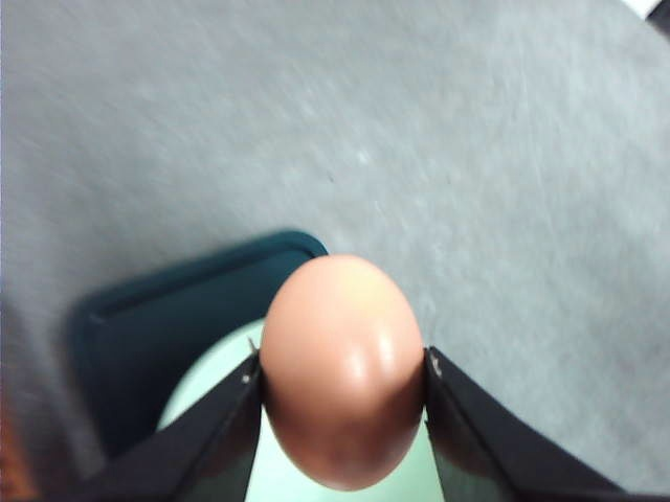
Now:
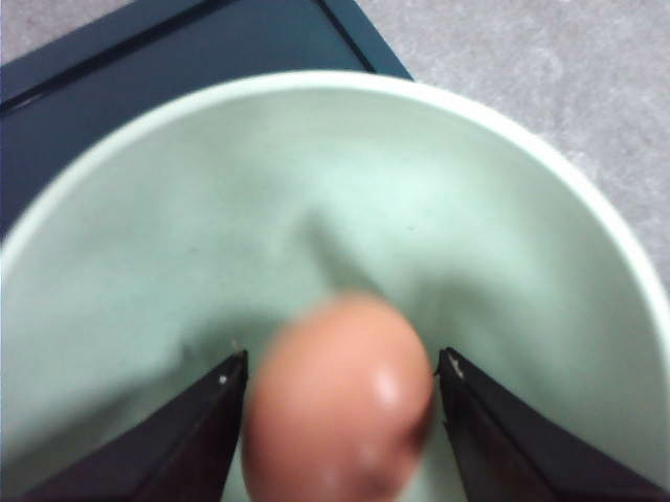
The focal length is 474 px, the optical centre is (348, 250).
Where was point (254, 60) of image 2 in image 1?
[279, 286]
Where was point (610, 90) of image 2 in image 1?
[459, 324]
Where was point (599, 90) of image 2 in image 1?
[453, 323]
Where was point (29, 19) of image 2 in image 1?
[160, 246]
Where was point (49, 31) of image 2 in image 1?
[171, 255]
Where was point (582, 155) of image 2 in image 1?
hidden
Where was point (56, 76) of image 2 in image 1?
[176, 283]
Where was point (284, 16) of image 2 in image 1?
[297, 264]
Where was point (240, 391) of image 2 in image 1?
on the gripper
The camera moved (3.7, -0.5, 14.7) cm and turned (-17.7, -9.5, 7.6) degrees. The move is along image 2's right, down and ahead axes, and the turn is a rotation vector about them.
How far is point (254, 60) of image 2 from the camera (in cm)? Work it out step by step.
Match in image 1: (279, 286)
Lens distortion: small
Corrected for the turn = (279, 286) rotated by (17.7, 9.5, -7.6) degrees = (353, 142)
Shift in x = 353 - 254 = 99 px
Pixels from centre = 353 - 348 = 5 px
Depth = (focal length * move right - pixels from centre * move ahead) / shift = (474 * 3.7 - 5 * 14.7) / 99 = (1753.8 - 73.5) / 99 = 1680.3 / 99 = 17.0 cm
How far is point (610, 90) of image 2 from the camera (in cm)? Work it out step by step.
Match in image 1: (459, 324)
Lens distortion: small
Corrected for the turn = (459, 324) rotated by (17.7, 9.5, -7.6) degrees = (547, 155)
Shift in y = 155 - 90 = 65 px
Pixels from centre = 155 - 250 = -95 px
Depth = (focal length * move down - pixels from centre * move ahead) / shift = (474 * (-0.5) - (-95) * 14.7) / 65 = (-237 - (-1396.5)) / 65 = 1159.5 / 65 = 17.8 cm
